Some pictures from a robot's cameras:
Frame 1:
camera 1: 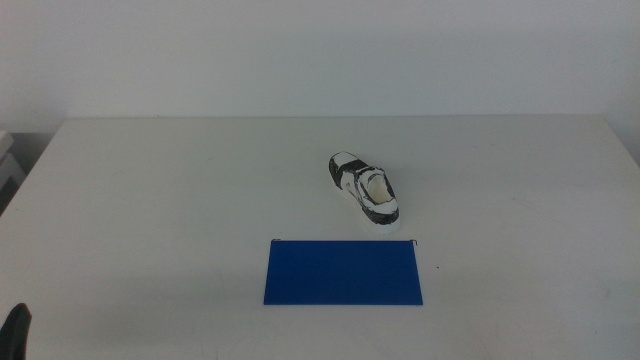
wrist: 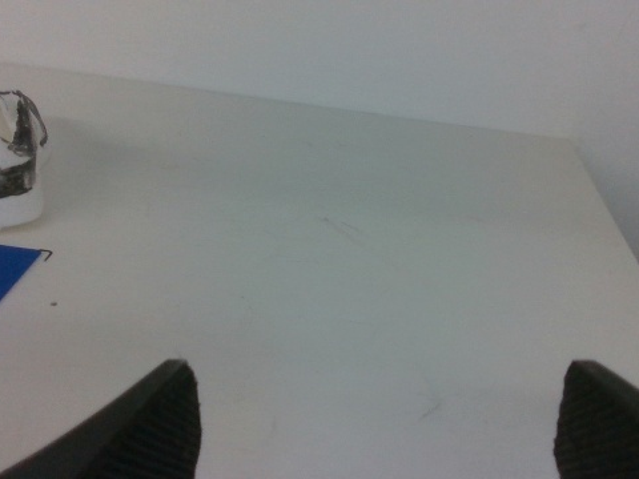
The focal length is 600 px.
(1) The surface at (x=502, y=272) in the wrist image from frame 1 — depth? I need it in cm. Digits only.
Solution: 41.2
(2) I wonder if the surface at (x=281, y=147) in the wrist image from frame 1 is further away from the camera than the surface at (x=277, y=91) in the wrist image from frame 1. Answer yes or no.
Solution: No
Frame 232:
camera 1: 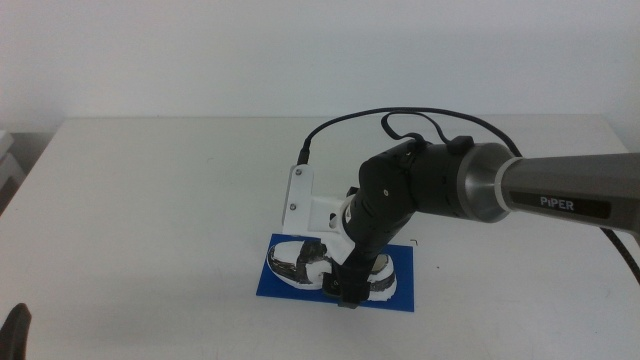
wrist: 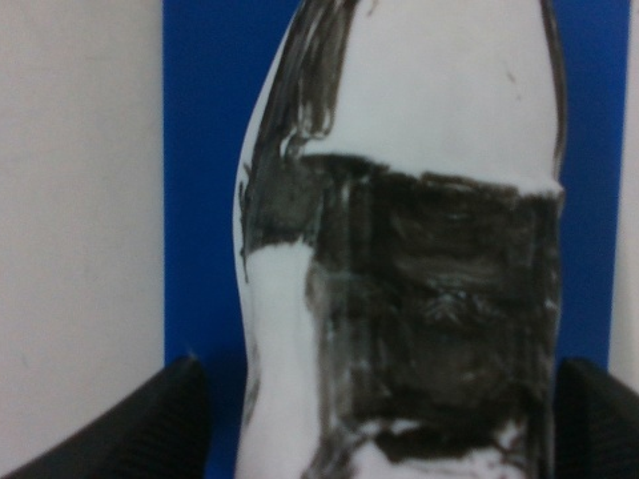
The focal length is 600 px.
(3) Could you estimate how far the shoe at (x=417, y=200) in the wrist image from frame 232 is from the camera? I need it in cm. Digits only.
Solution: 8.6
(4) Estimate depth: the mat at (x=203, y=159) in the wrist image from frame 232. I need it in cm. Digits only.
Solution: 12.4
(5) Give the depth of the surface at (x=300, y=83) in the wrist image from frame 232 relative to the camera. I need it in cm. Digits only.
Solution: 9.3
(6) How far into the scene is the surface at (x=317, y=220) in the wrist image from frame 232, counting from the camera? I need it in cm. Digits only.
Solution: 8.8
